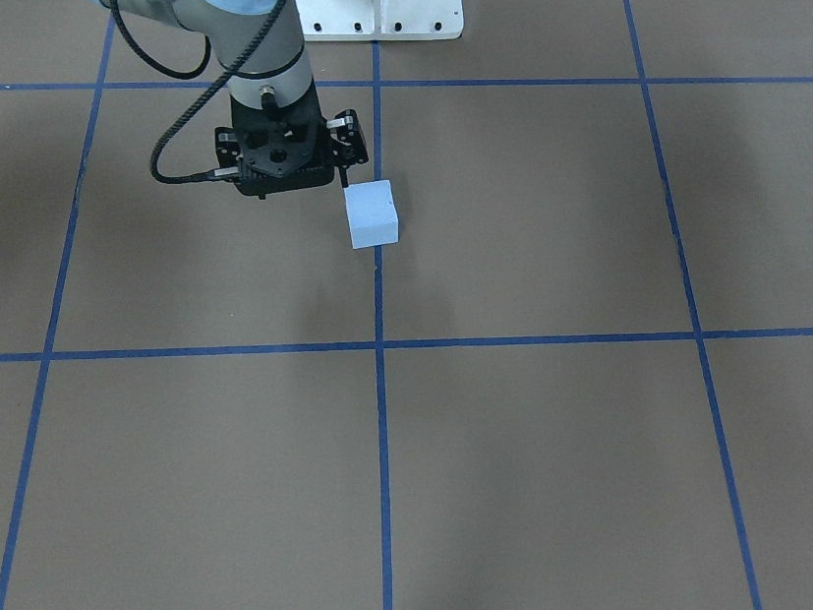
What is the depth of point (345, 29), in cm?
102.0
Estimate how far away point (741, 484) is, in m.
0.783
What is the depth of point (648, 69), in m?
1.033
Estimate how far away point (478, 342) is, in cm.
84.2
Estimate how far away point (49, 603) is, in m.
0.703
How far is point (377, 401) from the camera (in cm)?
80.6
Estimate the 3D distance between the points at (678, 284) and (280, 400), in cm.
52.5
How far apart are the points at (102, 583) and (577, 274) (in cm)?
64.7
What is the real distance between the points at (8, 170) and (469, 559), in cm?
77.3
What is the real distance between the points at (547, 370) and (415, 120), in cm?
39.7
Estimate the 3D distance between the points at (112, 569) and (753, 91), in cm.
105.0
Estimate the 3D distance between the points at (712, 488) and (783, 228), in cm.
37.4
